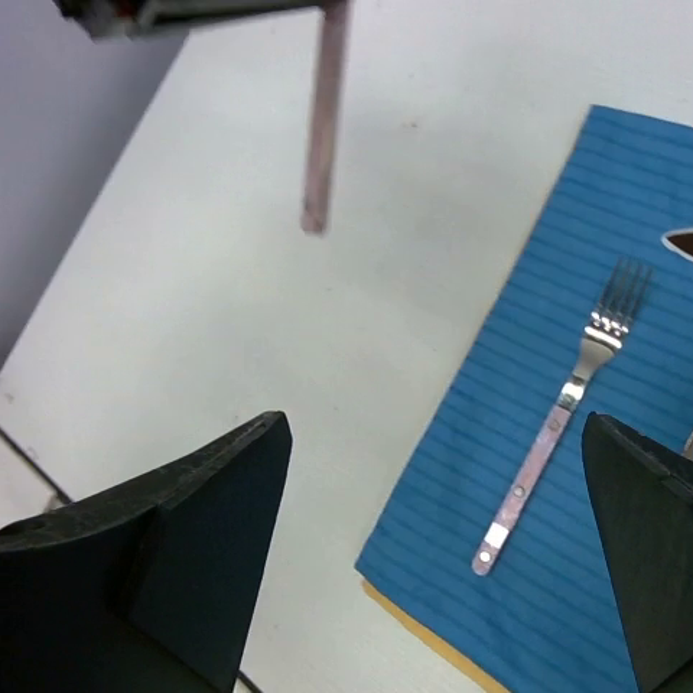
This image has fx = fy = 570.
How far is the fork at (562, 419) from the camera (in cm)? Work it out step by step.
True span ≈ 21.2 cm
Endpoints: (490, 570), (638, 263)
Span in pixels = sqrt((638 - 490)^2 + (570 - 263)^2) = 341 px
Distance = focal length * true span / span in pixels = 570 * 21.2 / 341 = 35.4 cm
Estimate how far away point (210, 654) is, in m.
0.098
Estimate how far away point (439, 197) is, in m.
0.420
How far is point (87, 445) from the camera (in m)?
0.496
